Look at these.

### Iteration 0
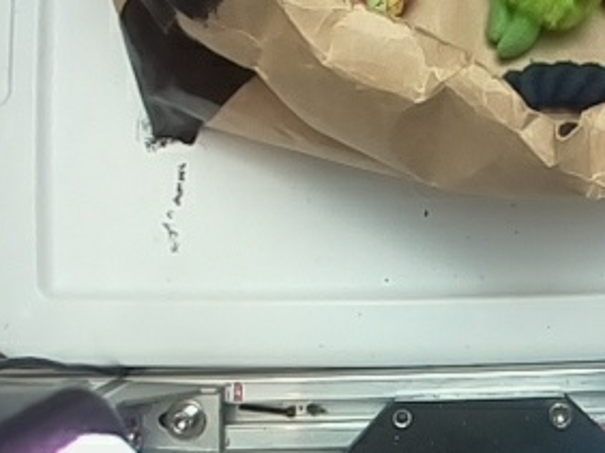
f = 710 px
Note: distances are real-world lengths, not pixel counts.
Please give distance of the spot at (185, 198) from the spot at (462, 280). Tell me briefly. It comes to 0.12 meters.

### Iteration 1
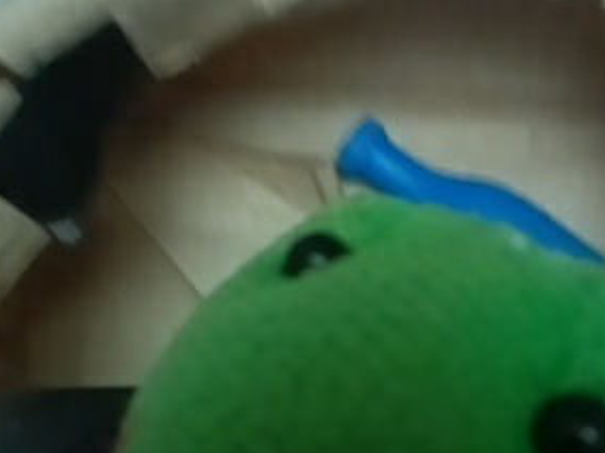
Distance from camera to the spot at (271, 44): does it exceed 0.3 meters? no
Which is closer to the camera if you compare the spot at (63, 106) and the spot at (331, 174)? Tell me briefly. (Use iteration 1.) Should be the spot at (63, 106).
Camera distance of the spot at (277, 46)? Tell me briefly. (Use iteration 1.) Roughly 0.21 meters from the viewpoint.
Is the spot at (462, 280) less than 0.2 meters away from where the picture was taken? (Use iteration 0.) no
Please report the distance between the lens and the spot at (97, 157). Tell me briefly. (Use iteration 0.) Approximately 0.30 meters.
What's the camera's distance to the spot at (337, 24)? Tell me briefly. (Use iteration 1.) Its depth is about 0.21 meters.
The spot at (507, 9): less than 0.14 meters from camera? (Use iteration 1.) no
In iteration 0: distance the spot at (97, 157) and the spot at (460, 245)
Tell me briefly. Close to 0.15 meters.
